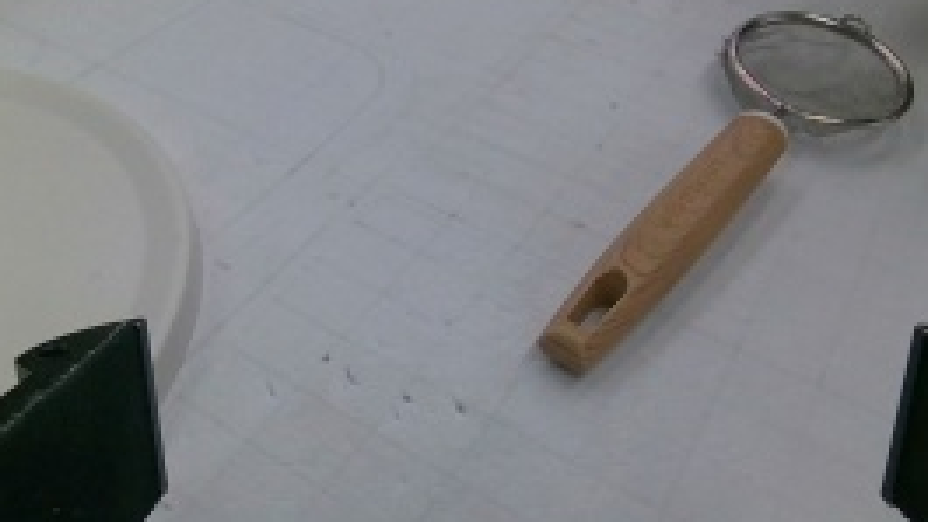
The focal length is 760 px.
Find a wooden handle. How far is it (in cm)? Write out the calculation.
Pixel: (667, 236)
Edges: (637, 215), (691, 265)
Size in pixels = sqrt((691 - 637)**2 + (265 - 215)**2) = 74 px
True size ~ 2.1 cm
Depth = focal length * true size / size in pixels = 760 * 2.1 / 74 = 21.6 cm
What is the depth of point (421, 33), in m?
0.32
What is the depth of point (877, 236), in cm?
25.1
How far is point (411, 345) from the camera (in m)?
0.21
